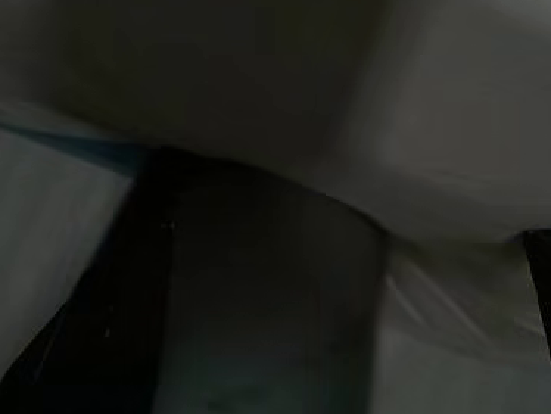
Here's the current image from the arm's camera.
The nearer to the camera, of point <450, 86> and point <492, 255>, is point <450, 86>.
From the viewpoint of this photo, point <47, 349> is 0.07 m away.
Relative to the camera, point <28, 254> sits at a depth of 0.46 m.
In this image, the depth of point <423, 125> is roughly 0.07 m.
The camera sees point <422, 408> at a depth of 0.50 m.
The distance of point <47, 349> from point <28, 254> is about 0.42 m.
